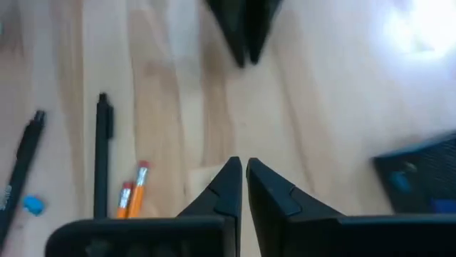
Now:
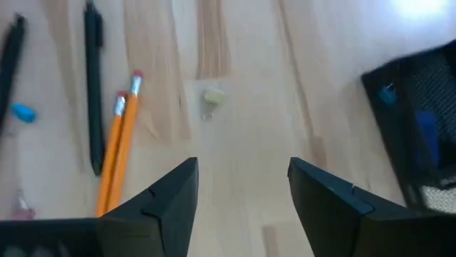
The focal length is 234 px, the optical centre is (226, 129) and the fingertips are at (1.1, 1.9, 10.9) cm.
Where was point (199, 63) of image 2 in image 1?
[204, 151]
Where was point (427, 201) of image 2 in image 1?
out of view
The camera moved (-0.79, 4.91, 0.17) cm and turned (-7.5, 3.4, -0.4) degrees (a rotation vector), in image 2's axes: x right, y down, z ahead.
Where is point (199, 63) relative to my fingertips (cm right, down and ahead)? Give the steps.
Match in image 1: (204, 151)
Lens distortion: small
Without the rotation = (204, 151) rotated by (7.5, -3.4, 0.4) degrees = (190, 120)
Disparity in y = 120 − 63 = 57 px
Pixels from centre = 120 − 129 = -9 px
Depth = (focal length × move down − pixels from centre × move ahead) / disparity = (234 × 4.91 − (-9) × 0.17) / 57 = (1148.94 − (-1.53)) / 57 = 1150.47 / 57 = 20.2 cm
Right of the camera = (x − centre x) × depth / focal length = (199 − 226) × 20.2 / 234 = -2.3 cm
Down from the camera = (y − centre y) × depth / focal length = (63 − 129) × 20.2 / 234 = -5.7 cm
Offset = (right, down, depth) − fingertips = (-2.3, -5.7, 20.2) − (1.1, 1.9, 10.9) = (-3.4, -7.6, 9.3) cm
Between the fingers? no
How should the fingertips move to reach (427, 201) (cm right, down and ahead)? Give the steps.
Match in image 1: out of view, so can't triangulate
Depth ≈ 20.1 cm
Right of the camera ≈ 17.5 cm
Down from the camera ≈ 6.3 cm
Offset = (right, down, depth) − fingertips = (17.5, 6.3, 20.1) − (1.1, 1.9, 10.9) = (16.4, 4.4, 9.2) cm
Between the fingers? no
